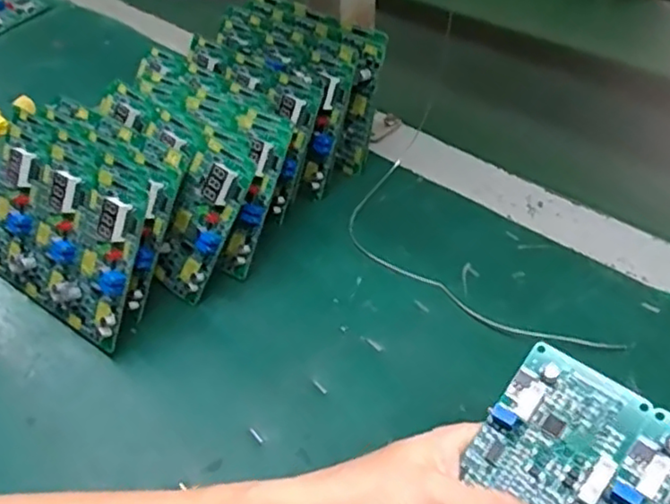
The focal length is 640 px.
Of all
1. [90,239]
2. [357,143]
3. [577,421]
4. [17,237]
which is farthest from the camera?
[357,143]

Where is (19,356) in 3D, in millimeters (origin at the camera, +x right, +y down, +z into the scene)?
(-200, 66, 402)

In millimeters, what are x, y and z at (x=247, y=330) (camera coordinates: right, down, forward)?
(-57, 51, 414)

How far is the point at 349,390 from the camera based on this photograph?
14.78 inches

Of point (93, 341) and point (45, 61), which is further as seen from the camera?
point (45, 61)

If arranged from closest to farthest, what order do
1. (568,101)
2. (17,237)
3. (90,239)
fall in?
(90,239) < (17,237) < (568,101)

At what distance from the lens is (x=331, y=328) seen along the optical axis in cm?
40.6

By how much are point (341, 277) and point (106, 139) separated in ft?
0.609

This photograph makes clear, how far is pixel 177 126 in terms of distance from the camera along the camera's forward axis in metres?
0.435

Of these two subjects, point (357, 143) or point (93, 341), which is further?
point (357, 143)

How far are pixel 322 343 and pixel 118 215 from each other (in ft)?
0.475

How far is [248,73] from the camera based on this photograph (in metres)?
0.482

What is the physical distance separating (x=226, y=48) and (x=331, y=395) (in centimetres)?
29.5

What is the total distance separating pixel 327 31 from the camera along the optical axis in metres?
0.495

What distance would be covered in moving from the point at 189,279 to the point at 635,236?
0.994 ft

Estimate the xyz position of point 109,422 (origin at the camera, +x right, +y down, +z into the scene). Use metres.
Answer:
(-0.130, 0.098, 0.365)

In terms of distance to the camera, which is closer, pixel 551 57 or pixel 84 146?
pixel 84 146

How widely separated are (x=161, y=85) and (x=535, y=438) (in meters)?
0.365

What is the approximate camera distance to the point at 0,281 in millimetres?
454

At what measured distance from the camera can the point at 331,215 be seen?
1.580 ft

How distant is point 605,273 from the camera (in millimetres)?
422

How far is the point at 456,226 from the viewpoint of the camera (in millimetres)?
465

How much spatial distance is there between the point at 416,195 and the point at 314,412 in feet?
0.653
